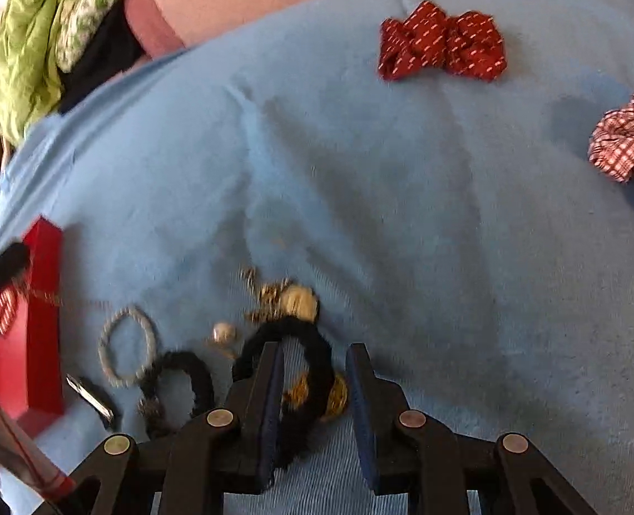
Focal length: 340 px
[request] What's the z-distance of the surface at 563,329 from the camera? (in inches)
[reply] 4.3 inches.
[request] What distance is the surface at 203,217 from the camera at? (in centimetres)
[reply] 22.2 centimetres.
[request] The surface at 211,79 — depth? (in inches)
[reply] 12.9 inches.
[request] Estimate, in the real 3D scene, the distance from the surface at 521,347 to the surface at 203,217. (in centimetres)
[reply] 20.1 centimetres.
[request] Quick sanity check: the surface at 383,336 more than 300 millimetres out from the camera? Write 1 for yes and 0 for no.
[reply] 0
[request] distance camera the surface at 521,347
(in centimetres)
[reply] 11.5 centimetres.
